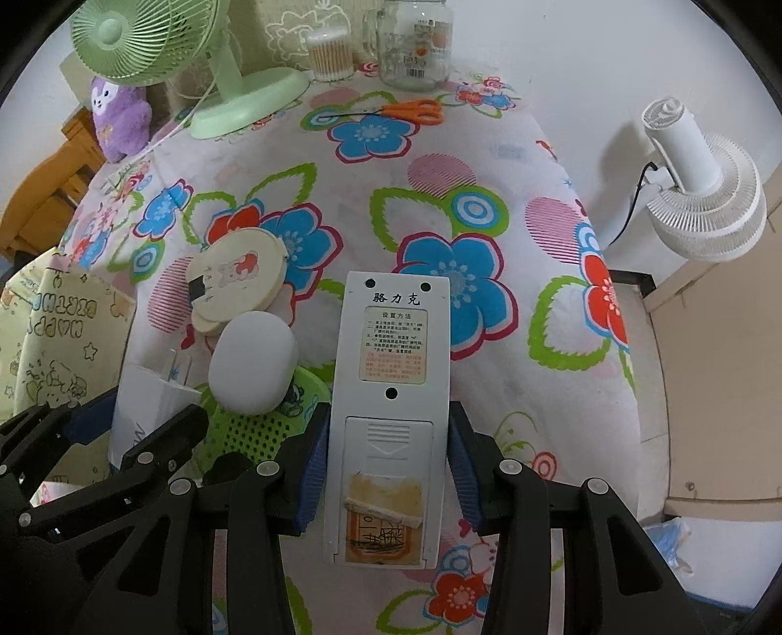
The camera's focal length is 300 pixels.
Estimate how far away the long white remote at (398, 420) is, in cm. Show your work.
Real size: about 4.2 cm
Endpoints: (330, 416), (447, 424)
Size in the image = sqrt((447 - 330)^2 + (424 - 416)^2) = 117 px
Distance = focal length * real size / size in the image = 300 * 4.2 / 117 = 10.8 cm
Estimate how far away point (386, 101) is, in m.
0.256
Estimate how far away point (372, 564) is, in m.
0.088
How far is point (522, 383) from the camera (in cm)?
15.4
